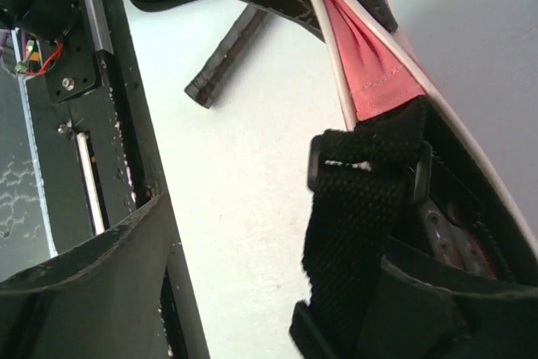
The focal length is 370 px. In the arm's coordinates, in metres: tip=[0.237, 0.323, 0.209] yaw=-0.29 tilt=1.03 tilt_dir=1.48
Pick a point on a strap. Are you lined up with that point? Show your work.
Strap: pixel (365, 156)
Going straight down, the gripper lands at: (314, 201)
Error right in the image ≈ 0.049 m
Error up in the image ≈ 0.011 m
Image right, in the arm's axes = (cos(yaw), sin(yaw)) = (cos(-0.29), sin(-0.29)) = (0.958, -0.286)
Image up, in the arm's axes = (-sin(yaw), cos(yaw)) = (0.286, 0.958)
Move = error right × image right + error up × image up = 0.049 × (0.958, -0.286) + 0.011 × (0.286, 0.958) = (0.050, -0.003) m
New position = tip + move = (0.237, 0.323) + (0.050, -0.003) = (0.287, 0.320) m
Distance to move = √(0.050² + (-0.003)²) = 0.050 m
Lined up (within 0.02 m)? 0.050 ≥ 0.02, so no
